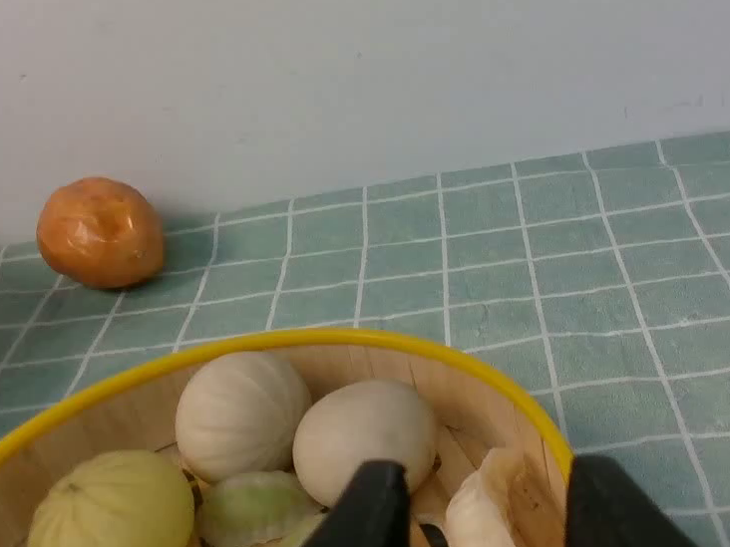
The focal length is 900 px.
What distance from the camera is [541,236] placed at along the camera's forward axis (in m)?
0.51

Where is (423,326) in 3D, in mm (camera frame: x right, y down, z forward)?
(29, 27, 456)

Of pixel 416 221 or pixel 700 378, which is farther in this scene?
pixel 416 221

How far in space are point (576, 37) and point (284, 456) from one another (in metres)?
0.33

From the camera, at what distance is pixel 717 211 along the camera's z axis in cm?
49.3

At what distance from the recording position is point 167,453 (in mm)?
371

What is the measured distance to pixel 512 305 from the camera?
0.46m

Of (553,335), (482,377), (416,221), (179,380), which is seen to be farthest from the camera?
(416,221)

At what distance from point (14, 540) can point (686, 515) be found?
243 mm

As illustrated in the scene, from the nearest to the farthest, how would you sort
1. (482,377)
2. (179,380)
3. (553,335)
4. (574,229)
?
(482,377), (179,380), (553,335), (574,229)

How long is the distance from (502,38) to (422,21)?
49mm

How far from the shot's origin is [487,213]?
0.54 metres

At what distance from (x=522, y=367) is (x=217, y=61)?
10.91 inches

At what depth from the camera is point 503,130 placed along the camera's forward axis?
0.58 meters

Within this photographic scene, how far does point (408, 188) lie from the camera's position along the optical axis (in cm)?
58.9

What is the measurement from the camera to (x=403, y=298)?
0.48 meters

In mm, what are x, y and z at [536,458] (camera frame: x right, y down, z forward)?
(58, 63, 300)

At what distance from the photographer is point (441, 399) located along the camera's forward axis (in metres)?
0.36

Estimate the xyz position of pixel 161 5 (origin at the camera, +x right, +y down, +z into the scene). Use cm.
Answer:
(-11.7, -15.5, 54.3)

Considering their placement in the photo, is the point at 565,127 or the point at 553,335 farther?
the point at 565,127

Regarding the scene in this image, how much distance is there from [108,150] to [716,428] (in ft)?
1.36

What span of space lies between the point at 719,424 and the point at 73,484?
24.4cm

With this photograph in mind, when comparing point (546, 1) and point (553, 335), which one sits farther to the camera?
point (546, 1)
